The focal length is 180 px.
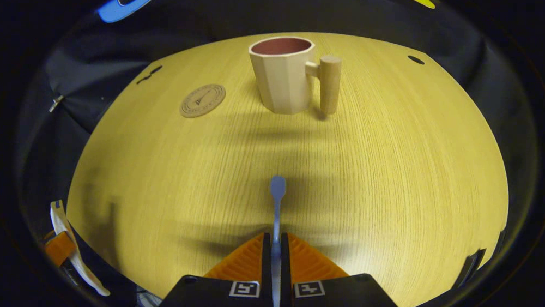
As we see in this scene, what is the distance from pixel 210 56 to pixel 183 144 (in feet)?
1.140

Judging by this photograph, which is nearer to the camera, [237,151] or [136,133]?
[237,151]

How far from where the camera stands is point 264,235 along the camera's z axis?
0.429 feet

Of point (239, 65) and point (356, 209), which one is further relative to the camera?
point (239, 65)

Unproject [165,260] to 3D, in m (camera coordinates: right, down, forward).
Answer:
(-0.134, 0.149, 0.148)

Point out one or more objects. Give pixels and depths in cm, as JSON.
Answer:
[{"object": "cup", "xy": [284, 77], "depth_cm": 17.7}, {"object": "round coaster", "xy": [203, 100], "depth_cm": 28.6}, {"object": "toothbrush", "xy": [277, 199], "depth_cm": 15.6}]

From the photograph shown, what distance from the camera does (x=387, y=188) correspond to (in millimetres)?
156

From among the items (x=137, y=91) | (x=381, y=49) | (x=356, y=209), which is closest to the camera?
(x=356, y=209)

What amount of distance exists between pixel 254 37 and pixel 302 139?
0.472 m

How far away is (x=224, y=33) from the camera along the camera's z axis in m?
0.446

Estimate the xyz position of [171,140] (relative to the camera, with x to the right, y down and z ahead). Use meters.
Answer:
(-0.161, -0.024, 0.246)

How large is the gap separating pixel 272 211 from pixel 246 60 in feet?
1.170

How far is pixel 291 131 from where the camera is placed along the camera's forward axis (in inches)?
8.47

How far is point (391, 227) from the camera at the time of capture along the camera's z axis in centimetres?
13.3

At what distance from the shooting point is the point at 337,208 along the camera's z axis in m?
0.157

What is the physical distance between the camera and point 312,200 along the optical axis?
0.544 ft

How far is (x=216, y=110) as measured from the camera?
0.262 metres
